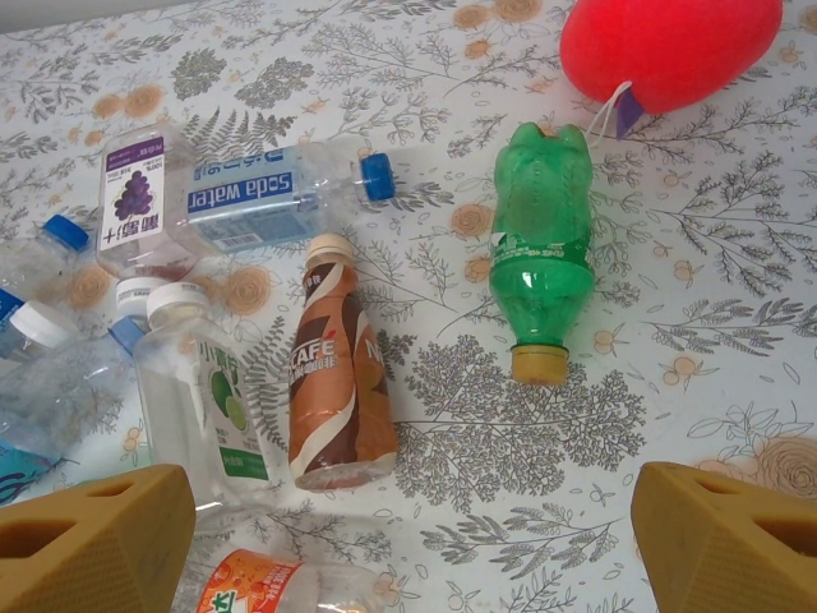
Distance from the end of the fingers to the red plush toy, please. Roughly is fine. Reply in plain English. The red plush toy sits 307 mm from the gripper's fingertips.
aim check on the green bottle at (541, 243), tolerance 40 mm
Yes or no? no
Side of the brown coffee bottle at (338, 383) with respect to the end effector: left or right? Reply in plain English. Horizontally, the brown coffee bottle at (338, 383) is offset from the gripper to the left.
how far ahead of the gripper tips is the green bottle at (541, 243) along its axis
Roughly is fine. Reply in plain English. The forward distance from the fingertips along the gripper's axis to the green bottle at (541, 243) is 196 mm.
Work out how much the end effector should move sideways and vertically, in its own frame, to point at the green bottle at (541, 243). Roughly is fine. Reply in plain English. To center the green bottle at (541, 243) on the tool axis, the gripper moves 72 mm right and 20 mm down.
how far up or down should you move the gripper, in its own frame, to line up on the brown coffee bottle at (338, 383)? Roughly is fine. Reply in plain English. In gripper coordinates, the vertical correction needed to align with the brown coffee bottle at (338, 383) is 88 mm down.
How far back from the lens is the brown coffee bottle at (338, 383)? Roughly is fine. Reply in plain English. The estimated depth of the brown coffee bottle at (338, 383) from the camera is 275 mm.
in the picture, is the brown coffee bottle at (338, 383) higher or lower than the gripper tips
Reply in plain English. The brown coffee bottle at (338, 383) is higher in the picture.
